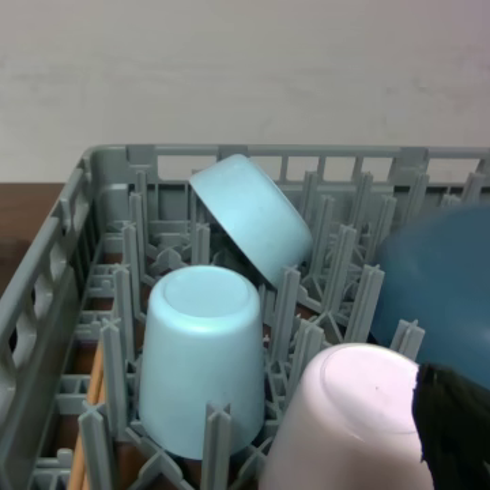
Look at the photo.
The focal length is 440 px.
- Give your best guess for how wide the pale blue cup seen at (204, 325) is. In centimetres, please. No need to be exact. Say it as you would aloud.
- six centimetres
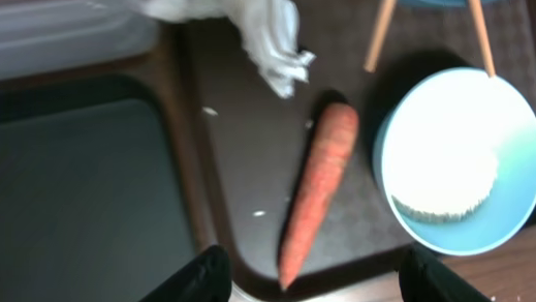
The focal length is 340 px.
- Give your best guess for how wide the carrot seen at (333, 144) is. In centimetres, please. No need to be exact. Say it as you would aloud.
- two centimetres
